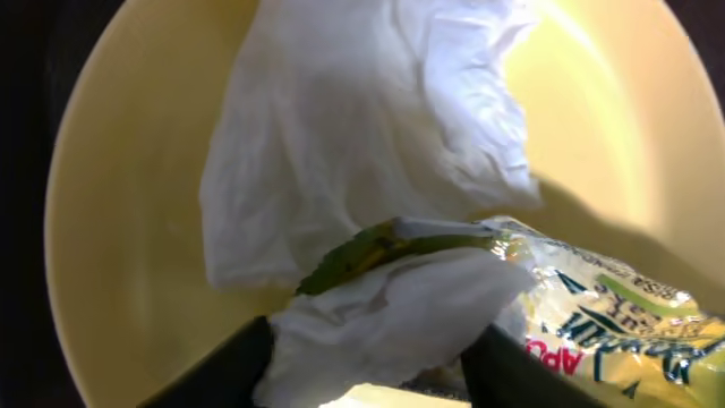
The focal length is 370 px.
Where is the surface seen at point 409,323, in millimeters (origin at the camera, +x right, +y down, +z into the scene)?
(9, 25, 78)

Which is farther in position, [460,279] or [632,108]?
[632,108]

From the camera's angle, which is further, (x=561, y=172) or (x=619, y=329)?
(x=561, y=172)

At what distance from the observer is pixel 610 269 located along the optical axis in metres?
0.09

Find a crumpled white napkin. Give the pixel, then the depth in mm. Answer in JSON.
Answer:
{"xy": [363, 136], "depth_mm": 99}

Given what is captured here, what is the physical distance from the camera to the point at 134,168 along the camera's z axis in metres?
0.09

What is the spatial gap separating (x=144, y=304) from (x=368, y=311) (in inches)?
2.36

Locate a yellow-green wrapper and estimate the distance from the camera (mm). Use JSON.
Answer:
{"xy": [612, 317], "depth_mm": 97}

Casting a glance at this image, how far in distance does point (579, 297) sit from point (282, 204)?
81mm

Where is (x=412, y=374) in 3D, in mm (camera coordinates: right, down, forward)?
(10, 37, 80)

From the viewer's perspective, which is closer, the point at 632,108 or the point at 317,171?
the point at 317,171

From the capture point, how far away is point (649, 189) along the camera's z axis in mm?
123

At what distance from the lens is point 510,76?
11.6 centimetres

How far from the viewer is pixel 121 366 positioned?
0.289ft

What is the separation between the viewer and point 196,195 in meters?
0.10

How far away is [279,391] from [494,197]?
0.249 ft

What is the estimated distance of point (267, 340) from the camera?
0.283ft

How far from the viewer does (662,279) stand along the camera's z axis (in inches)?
4.81

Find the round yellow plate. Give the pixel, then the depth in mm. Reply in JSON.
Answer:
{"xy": [126, 228], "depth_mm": 92}

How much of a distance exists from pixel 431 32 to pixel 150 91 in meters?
0.07
